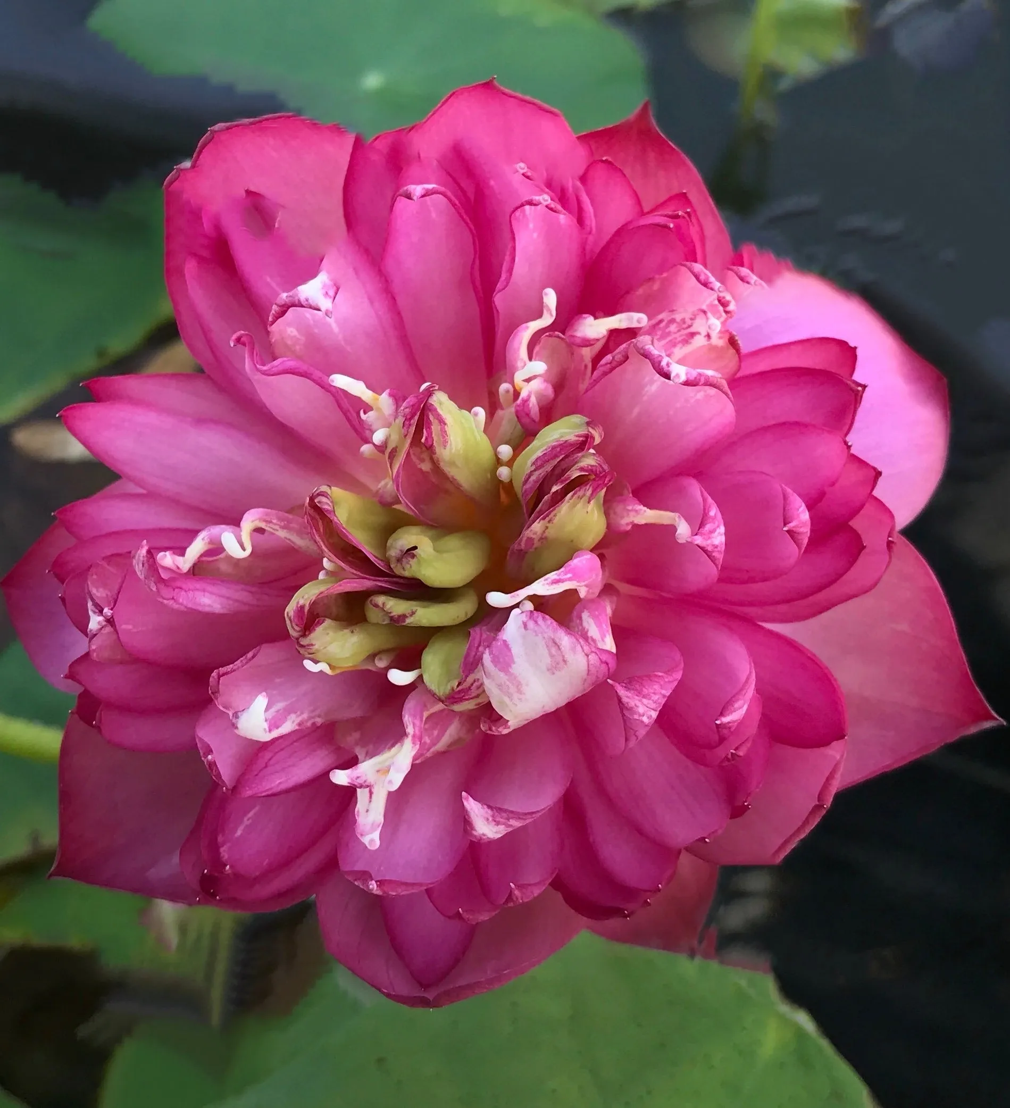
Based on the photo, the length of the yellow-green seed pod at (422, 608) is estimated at 1.7 centimeters.
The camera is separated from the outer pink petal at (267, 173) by 24.0 centimeters.
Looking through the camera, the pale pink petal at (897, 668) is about 24.1 centimeters away.
